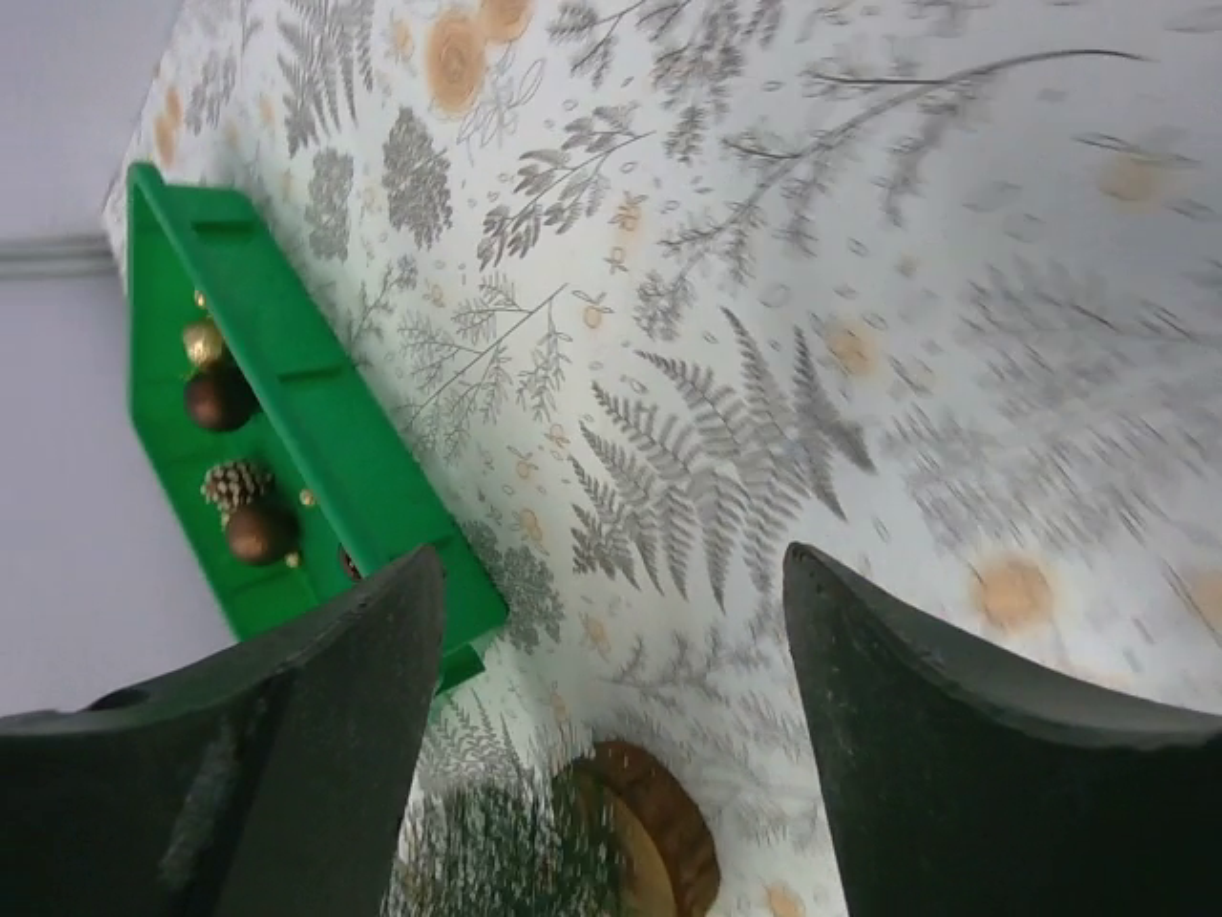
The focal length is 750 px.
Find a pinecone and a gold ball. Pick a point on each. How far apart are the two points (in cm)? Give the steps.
Pinecone: at (235, 486), depth ≈ 54.5 cm
Gold ball: at (201, 335), depth ≈ 52.4 cm
Offset across the image ≈ 10.8 cm
Depth offset = 54.5 - 52.4 = 2.1 cm
Distance = sqrt(offset across the image^2 + depth offset^2) = sqrt(10.8^2 + 2.1^2) = 11.0 cm
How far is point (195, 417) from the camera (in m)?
0.53
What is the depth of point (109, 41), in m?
0.50
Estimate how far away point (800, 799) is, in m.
0.28
